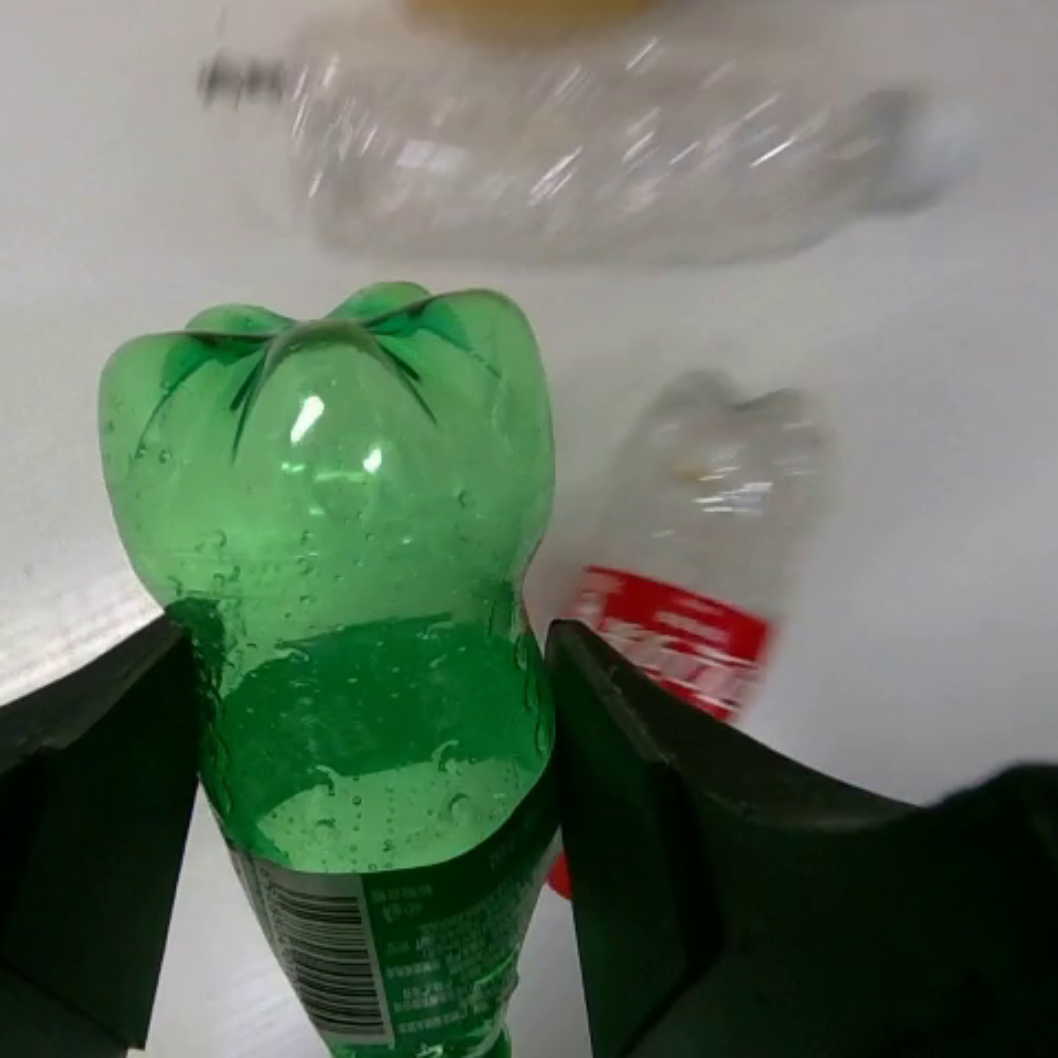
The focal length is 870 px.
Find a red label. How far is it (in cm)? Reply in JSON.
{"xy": [702, 649], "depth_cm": 23.3}
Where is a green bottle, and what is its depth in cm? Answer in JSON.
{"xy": [329, 483], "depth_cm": 11.0}
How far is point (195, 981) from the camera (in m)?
0.278
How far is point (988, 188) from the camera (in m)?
0.308
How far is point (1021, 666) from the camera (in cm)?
29.9
